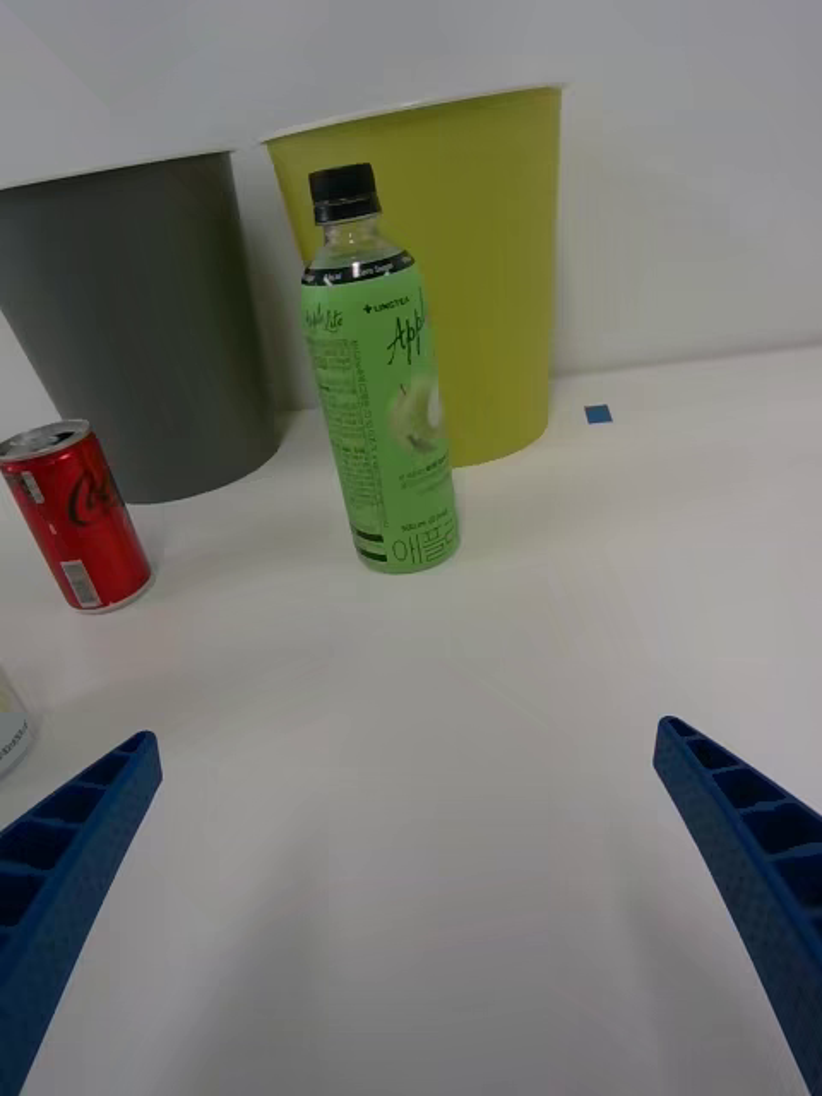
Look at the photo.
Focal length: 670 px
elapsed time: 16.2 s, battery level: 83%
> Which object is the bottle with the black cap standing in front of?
The yellow bin
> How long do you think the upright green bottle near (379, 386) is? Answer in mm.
204
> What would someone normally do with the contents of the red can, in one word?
Drink
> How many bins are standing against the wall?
Two bins
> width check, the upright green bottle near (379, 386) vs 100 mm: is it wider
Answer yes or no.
No.
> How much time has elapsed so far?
The elapsed time is 16.2 s.
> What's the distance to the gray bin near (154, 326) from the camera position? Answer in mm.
460
